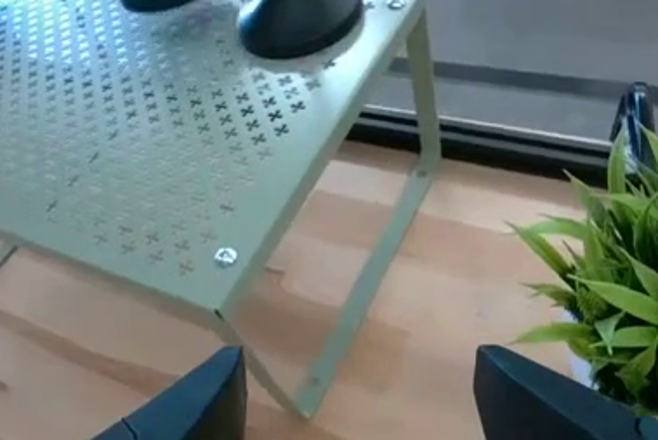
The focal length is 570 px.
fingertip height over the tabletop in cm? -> 20.3
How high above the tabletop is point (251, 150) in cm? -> 13.7
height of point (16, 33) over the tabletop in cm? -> 13.5
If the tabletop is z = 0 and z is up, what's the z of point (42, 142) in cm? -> 13.6
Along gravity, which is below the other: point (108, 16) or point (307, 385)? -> point (307, 385)
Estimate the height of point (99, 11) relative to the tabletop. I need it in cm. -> 13.5
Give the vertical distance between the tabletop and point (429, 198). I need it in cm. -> 0.0
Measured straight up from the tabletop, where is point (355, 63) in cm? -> 13.7
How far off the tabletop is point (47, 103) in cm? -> 13.6
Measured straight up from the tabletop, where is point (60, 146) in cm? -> 13.6
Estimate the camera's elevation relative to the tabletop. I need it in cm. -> 30.4
